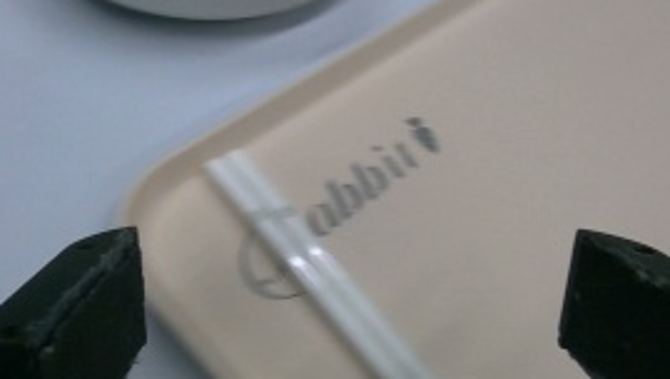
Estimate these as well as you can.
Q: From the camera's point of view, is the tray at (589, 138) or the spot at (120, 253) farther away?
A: the tray at (589, 138)
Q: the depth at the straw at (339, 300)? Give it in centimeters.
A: 17.9 centimeters
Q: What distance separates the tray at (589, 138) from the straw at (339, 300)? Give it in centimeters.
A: 13.4 centimeters
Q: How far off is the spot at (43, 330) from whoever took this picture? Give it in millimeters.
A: 62 millimeters
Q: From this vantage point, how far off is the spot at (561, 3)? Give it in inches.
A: 11.8 inches
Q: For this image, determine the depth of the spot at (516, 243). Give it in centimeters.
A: 20.0 centimeters
